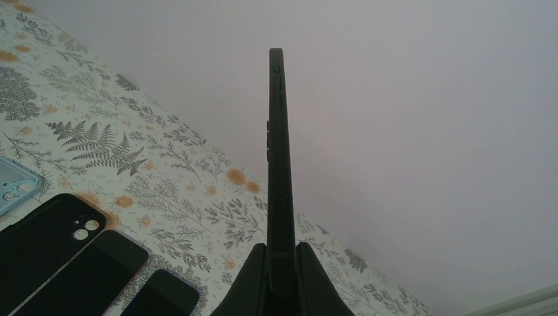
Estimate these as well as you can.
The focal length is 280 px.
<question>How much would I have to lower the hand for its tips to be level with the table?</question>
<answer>13 in.</answer>
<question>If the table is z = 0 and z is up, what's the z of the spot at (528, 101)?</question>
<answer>15 in.</answer>
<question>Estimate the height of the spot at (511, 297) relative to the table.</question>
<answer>6 in.</answer>
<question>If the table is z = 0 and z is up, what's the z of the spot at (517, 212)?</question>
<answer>11 in.</answer>
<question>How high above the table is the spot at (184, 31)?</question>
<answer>7 in.</answer>
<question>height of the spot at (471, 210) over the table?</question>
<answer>9 in.</answer>
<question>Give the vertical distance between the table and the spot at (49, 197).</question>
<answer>0 in.</answer>
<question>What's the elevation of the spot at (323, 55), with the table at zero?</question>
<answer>11 in.</answer>
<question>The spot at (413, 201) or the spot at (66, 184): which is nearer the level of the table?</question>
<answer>The spot at (66, 184).</answer>
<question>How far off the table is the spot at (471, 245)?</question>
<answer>7 in.</answer>
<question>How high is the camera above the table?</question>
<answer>16 in.</answer>
